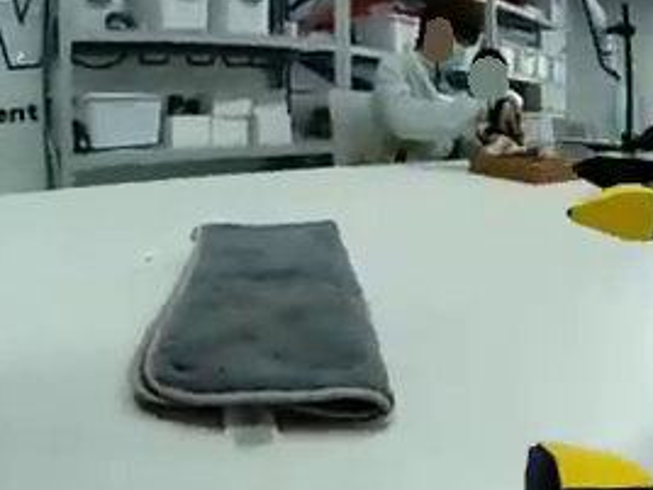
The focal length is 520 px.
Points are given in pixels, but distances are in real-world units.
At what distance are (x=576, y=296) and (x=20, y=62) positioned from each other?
8.816 feet

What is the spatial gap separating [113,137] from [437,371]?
2300 millimetres

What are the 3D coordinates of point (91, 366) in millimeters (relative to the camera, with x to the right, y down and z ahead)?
(-169, 92, 343)

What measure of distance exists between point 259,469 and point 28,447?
0.13 meters

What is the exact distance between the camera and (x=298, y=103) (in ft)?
10.80

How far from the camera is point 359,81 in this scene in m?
3.35

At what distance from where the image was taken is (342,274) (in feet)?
1.63

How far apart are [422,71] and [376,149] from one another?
1.111 ft

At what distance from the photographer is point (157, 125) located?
2446 mm

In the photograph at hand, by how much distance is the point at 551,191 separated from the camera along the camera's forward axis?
4.136 ft

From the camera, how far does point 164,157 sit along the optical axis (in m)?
2.33

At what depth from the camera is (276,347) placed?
345 millimetres

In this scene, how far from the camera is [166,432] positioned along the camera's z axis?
0.28m

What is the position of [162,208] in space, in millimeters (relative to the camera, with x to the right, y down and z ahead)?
(-293, -65, 890)

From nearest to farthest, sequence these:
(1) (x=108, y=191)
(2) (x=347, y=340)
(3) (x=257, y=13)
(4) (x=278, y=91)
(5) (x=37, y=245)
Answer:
(2) (x=347, y=340) → (5) (x=37, y=245) → (1) (x=108, y=191) → (3) (x=257, y=13) → (4) (x=278, y=91)

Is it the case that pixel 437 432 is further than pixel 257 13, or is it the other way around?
pixel 257 13

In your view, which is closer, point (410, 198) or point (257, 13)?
point (410, 198)

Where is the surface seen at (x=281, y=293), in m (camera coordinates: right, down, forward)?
(-0.038, 0.041, 0.436)

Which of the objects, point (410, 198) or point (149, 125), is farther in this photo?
point (149, 125)

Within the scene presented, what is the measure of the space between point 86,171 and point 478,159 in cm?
197.4

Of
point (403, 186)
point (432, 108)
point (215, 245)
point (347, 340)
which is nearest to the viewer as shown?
point (347, 340)

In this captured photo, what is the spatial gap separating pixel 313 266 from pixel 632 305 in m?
0.37

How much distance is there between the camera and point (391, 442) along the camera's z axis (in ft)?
0.96
